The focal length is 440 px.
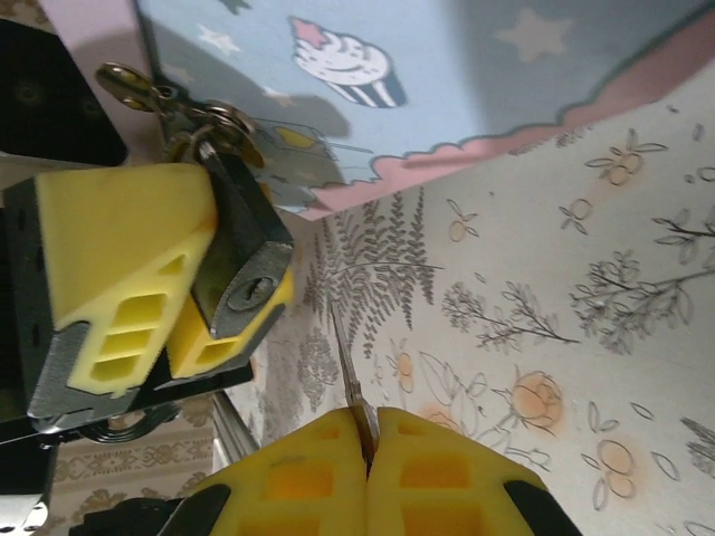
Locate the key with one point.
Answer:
(349, 374)

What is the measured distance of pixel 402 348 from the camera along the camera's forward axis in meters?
0.20

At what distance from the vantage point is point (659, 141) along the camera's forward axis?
9.9 centimetres

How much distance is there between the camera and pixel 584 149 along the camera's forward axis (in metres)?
0.12

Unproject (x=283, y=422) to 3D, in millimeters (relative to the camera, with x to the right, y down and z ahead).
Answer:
(-64, 128, 359)

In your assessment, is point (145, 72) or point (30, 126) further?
point (30, 126)

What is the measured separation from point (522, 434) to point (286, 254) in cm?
9.6

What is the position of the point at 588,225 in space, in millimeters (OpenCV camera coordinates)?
(61, -11, 116)

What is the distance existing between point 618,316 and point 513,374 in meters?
0.04

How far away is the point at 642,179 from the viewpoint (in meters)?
0.10

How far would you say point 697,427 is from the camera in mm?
92

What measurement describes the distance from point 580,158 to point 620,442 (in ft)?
0.24

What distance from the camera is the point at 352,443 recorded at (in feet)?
0.25

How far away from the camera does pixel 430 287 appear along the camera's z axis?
17.9 cm

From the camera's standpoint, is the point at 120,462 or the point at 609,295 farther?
the point at 120,462

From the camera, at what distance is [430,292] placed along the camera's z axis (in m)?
0.18

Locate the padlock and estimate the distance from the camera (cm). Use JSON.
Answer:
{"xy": [240, 268], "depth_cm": 8.8}

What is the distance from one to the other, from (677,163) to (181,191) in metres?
0.11

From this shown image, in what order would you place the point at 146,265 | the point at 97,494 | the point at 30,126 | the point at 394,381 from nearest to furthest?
the point at 146,265 < the point at 30,126 < the point at 394,381 < the point at 97,494
